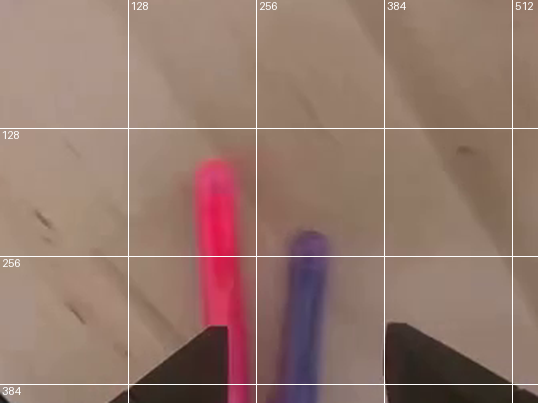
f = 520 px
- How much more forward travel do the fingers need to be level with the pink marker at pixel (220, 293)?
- about 3.4 centimeters
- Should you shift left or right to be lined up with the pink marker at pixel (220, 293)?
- left
